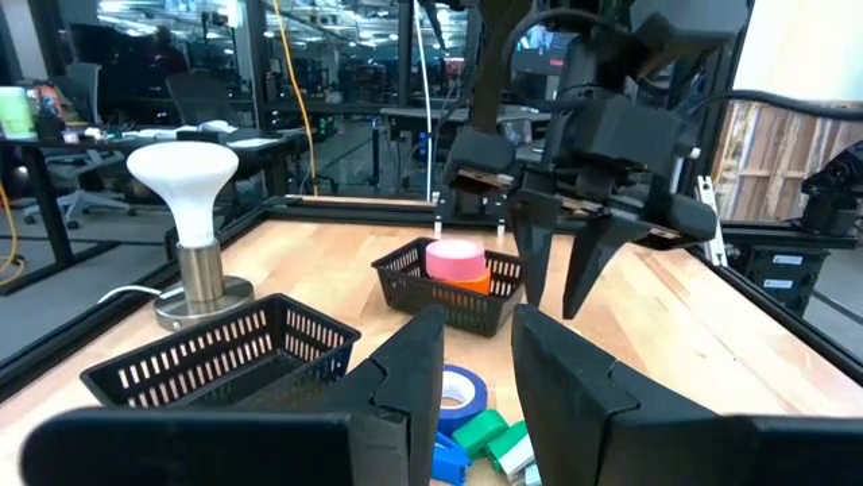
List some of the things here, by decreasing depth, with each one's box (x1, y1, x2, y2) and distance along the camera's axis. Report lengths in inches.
- black desk: [100, 99, 394, 123]; 127.1 in
- black office chair: [24, 62, 136, 230]; 97.7 in
- black office chair: [167, 72, 239, 127]; 96.0 in
- black storage bin: [728, 246, 829, 316]; 29.3 in
- black plastic basket: [372, 238, 523, 338]; 18.1 in
- orange cup: [441, 269, 491, 294]; 17.8 in
- pink cup: [426, 239, 485, 281]; 17.3 in
- black plastic basket: [81, 294, 360, 410]; 15.8 in
- white light bulb lamp: [127, 142, 254, 331]; 15.7 in
- blue tape roll: [437, 364, 488, 436]; 13.7 in
- green plastic block: [452, 409, 507, 460]; 11.7 in
- green plastic block: [487, 421, 527, 470]; 11.5 in
- blue plastic clamp: [432, 432, 471, 486]; 11.0 in

